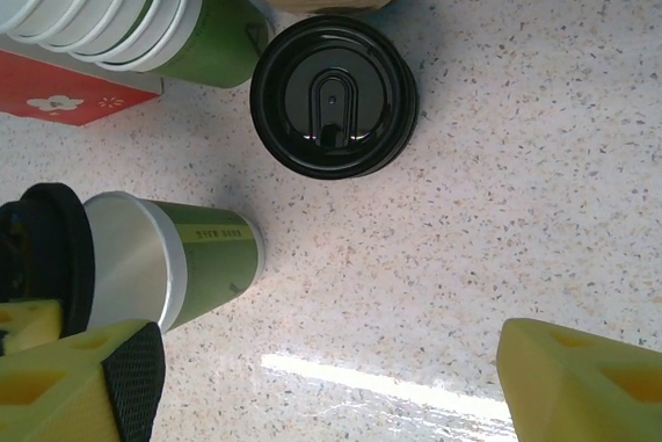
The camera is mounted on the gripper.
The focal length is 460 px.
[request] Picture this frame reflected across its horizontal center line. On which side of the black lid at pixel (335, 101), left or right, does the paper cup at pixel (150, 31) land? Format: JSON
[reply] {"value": "left"}
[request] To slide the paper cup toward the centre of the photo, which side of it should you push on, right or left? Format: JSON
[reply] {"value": "left"}
